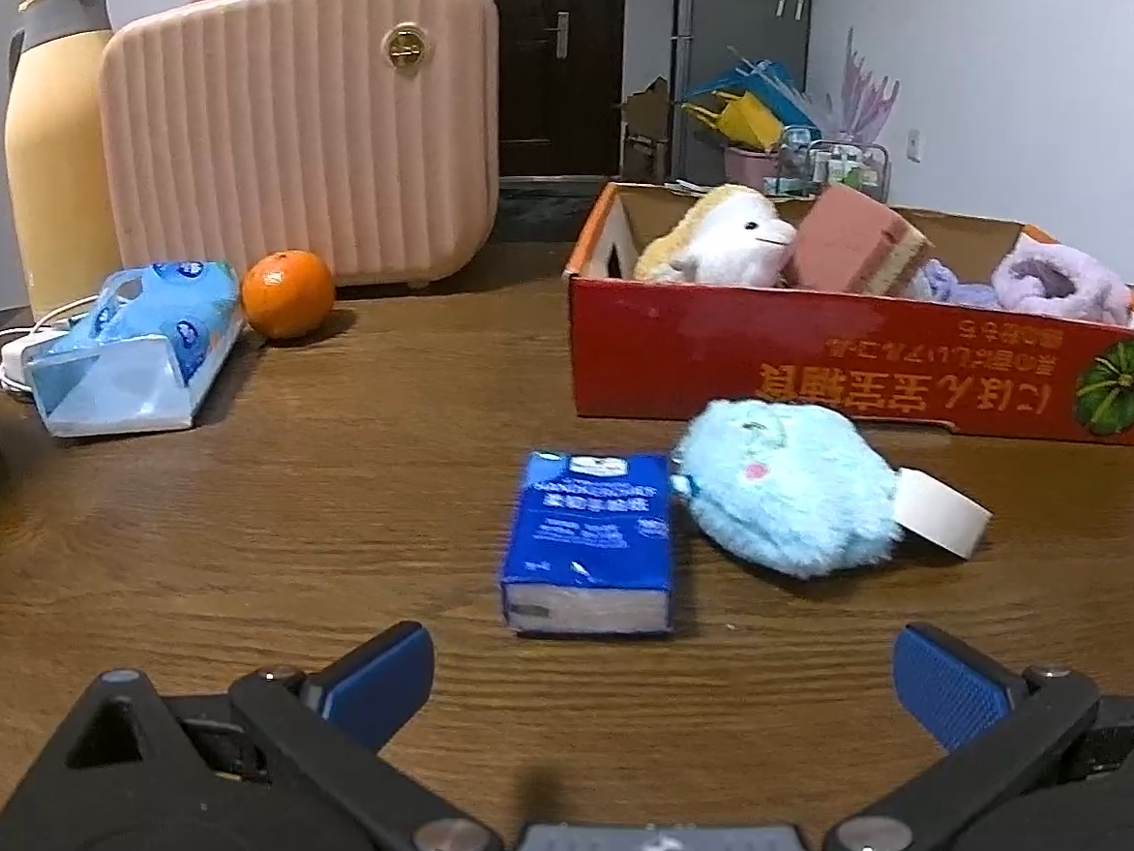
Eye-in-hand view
Packing a shelf left to right in the order shown in the photo, does the blue tissue pack go in after or before the light blue plush?
Before
After turning the printed photo 360 degrees, which side of the light blue plush is the blue tissue pack on, left or right?
Left
Turning the camera which way, right or left, would succeed in moving the red cardboard box located at (864,384) toward the centre of the frame?
Right
Should the operator aim the camera further right or left to frame the red cardboard box located at (864,384) in the middle?
Right
